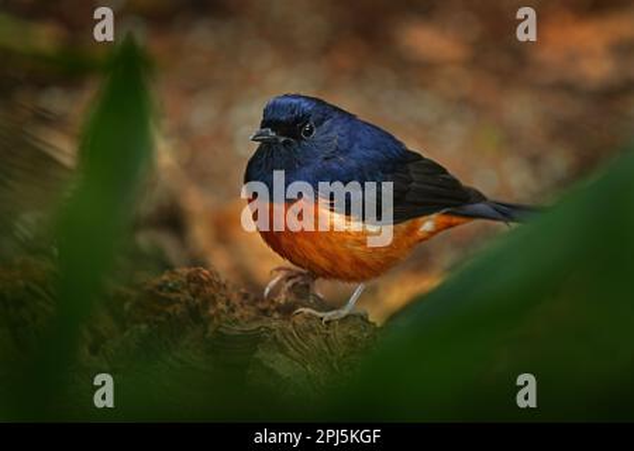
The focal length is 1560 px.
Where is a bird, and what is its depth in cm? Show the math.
Pixel: (362, 162)
Endpoints: (250, 162), (523, 219)
Size in pixels = sqrt((523 - 250)^2 + (219 - 162)^2) = 279 px
Physical size ≈ 10.2 cm
Depth = focal length * physical size / size in pixels = 1560 * 10.2 / 279 = 57.0 cm
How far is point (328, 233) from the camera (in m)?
0.574
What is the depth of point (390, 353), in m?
0.299
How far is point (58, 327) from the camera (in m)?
0.301
